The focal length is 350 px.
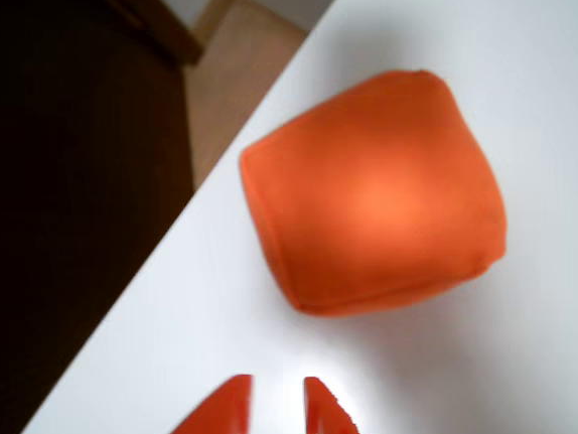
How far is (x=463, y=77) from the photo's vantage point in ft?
0.506

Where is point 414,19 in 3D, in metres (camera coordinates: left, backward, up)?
(-0.056, -0.157, 0.088)

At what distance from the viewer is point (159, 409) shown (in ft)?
0.610

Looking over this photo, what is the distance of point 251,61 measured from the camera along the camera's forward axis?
0.905 metres

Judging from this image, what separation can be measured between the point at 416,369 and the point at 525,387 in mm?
45

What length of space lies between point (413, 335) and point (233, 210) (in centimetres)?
10.4

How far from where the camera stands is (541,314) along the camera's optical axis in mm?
152

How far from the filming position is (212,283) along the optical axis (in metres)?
0.179

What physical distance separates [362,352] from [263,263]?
0.063 metres

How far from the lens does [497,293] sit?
0.155 m

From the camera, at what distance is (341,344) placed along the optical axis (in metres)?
0.168

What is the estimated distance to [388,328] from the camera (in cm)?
16.4

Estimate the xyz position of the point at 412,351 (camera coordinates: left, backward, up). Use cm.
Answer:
(-5.6, -16.2, -6.2)

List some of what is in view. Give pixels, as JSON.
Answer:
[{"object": "bag", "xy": [375, 208]}]

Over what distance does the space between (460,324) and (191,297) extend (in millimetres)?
129
